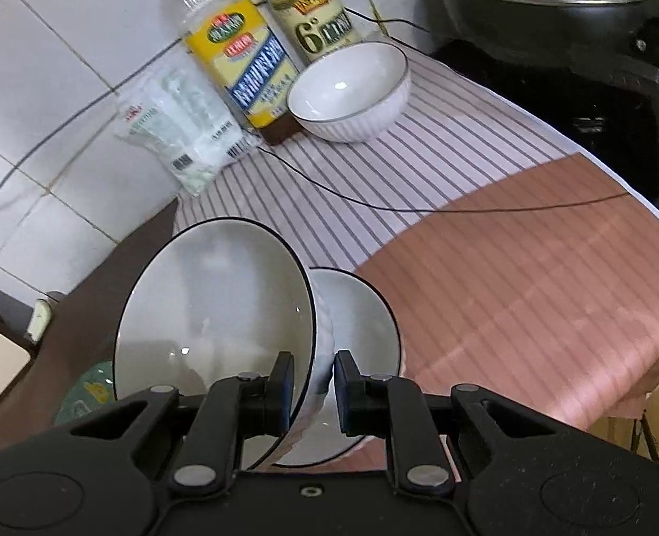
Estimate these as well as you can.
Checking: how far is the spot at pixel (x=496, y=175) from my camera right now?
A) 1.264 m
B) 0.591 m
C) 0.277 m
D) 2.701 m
C)
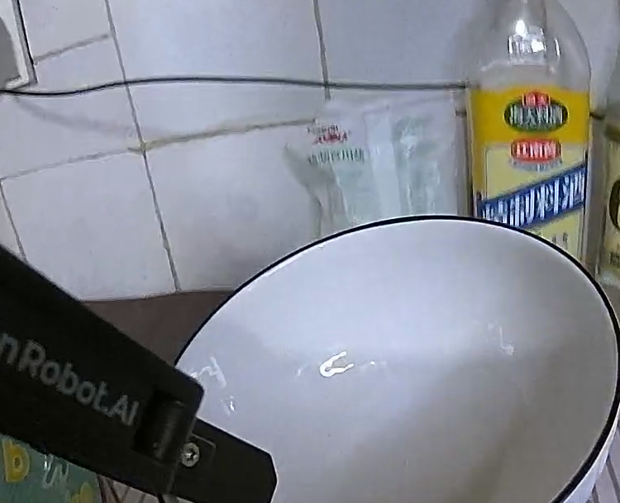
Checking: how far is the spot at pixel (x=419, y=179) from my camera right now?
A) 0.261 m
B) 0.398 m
B)
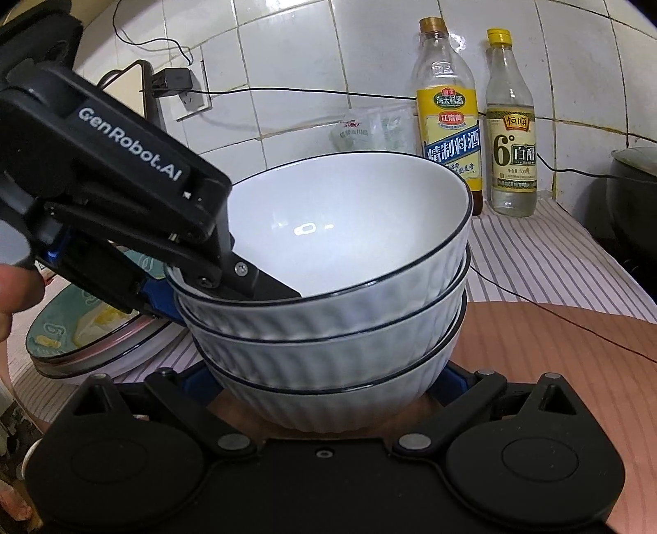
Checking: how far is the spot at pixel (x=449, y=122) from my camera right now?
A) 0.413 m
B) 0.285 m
B)
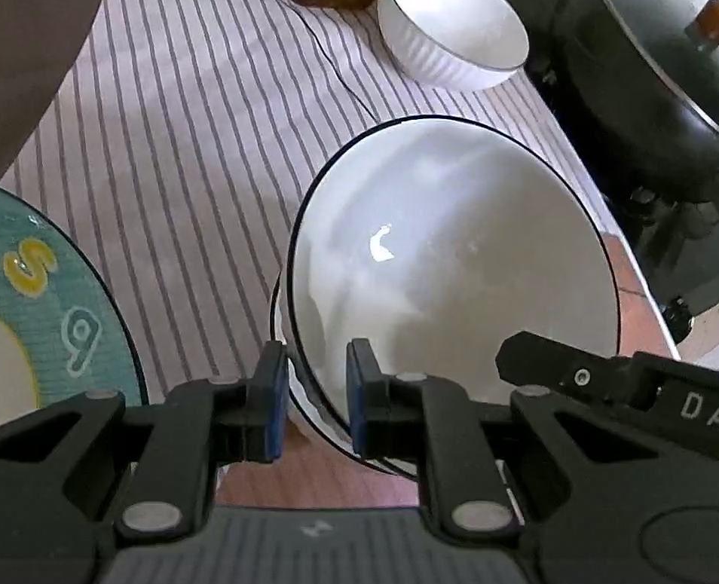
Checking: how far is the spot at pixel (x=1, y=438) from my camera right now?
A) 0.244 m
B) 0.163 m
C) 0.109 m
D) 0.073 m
D)
